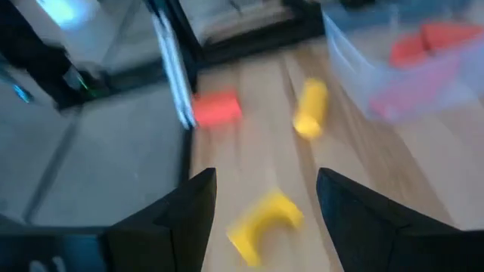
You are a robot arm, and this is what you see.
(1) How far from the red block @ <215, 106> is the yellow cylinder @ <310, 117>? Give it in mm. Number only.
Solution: 123
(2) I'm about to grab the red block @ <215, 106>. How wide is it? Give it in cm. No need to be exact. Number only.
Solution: 4
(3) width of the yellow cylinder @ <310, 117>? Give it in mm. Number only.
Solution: 34
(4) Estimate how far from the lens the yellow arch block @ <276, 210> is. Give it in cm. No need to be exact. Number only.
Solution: 23
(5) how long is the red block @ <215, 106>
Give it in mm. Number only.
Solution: 63
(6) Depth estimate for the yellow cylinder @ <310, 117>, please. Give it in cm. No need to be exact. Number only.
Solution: 27
